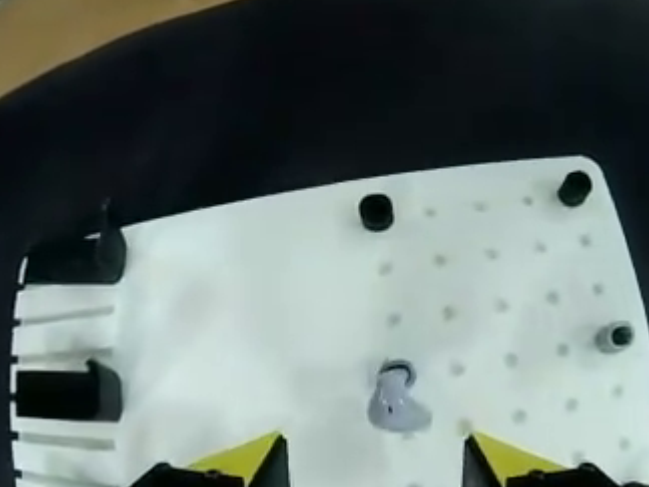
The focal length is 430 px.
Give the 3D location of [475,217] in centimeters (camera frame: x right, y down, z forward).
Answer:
(5.8, -1.1, 15.6)

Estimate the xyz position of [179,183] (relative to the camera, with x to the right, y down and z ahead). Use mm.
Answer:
(-72, -31, 201)

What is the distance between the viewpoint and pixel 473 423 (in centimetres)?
12.7

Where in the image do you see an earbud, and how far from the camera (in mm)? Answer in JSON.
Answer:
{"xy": [395, 403], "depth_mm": 108}

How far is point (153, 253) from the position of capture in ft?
0.589

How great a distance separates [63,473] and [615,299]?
9.90 inches

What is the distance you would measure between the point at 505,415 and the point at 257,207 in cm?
12.6

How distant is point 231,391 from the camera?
0.149 m

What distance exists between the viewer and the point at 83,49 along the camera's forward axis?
1.646 m

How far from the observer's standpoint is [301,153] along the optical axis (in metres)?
0.192

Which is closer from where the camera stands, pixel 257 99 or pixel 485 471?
pixel 485 471

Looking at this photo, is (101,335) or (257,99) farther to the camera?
(257,99)

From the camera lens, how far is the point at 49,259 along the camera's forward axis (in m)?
0.165

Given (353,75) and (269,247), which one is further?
(353,75)

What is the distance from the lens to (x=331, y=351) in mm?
148

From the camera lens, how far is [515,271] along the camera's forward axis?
0.145 m

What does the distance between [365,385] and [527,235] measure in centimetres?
8.3
